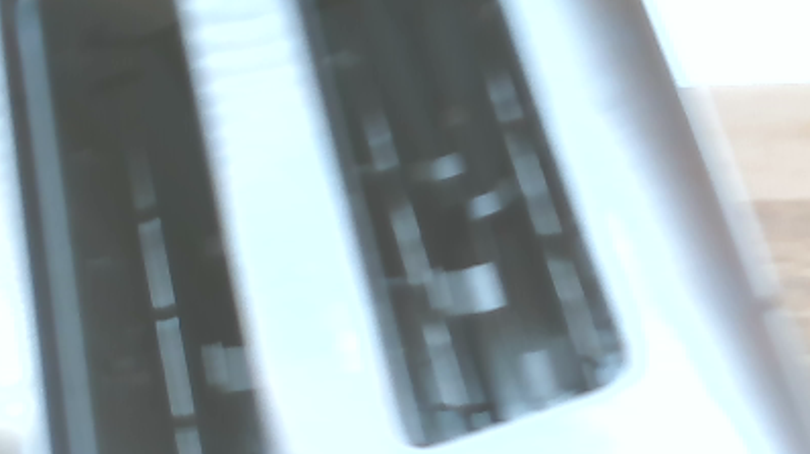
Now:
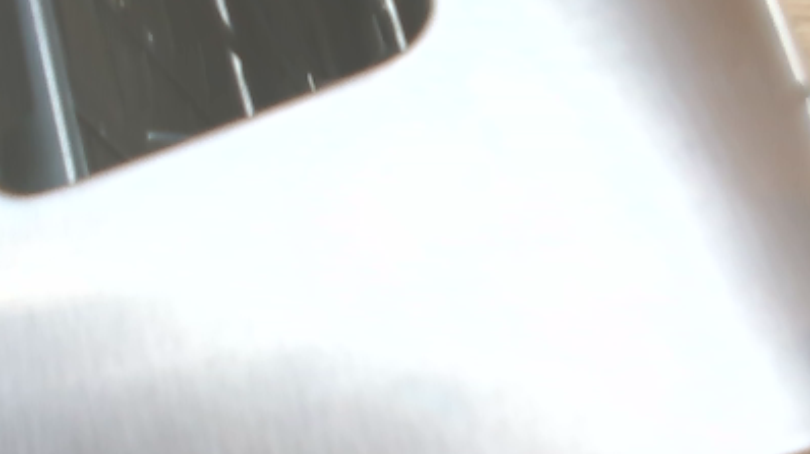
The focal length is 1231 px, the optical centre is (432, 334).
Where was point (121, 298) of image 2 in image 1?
out of view
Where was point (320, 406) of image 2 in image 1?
out of view
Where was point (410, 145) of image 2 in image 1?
[620, 430]
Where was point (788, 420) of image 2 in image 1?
out of view
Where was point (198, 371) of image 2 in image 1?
out of view
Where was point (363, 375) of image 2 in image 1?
out of view
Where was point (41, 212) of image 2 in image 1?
out of view
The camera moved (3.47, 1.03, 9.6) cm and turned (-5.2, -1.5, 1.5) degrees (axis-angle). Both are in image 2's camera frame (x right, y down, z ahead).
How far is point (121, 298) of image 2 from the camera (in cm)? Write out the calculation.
Match in image 1: out of view, so can't triangulate
Depth ≈ 8.9 cm
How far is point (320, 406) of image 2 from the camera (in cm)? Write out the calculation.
Match in image 1: out of view, so can't triangulate
Depth ≈ 8.4 cm
